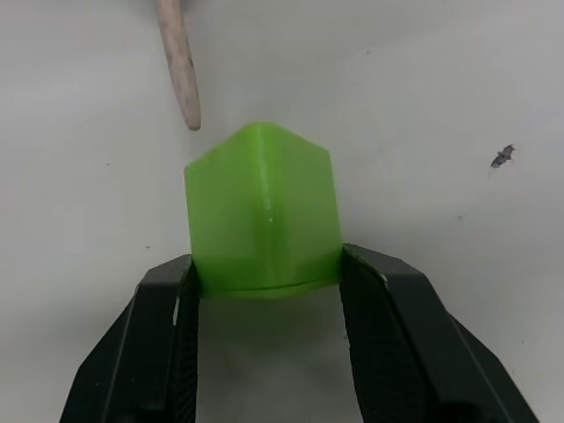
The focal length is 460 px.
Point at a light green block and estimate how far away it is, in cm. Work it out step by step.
Position in the image: (261, 193)
Edge pixels: (253, 123), (272, 296)
Size in pixels = √((272 − 253)² + (296 − 123)²) = 174 px
Physical size ≈ 3.0 cm
Distance from the camera = focal length × physical size / size in pixels = 460 × 3.0 / 174 = 7.9 cm
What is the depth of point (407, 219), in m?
0.103
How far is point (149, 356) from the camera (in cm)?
6.5
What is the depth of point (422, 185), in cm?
10.5
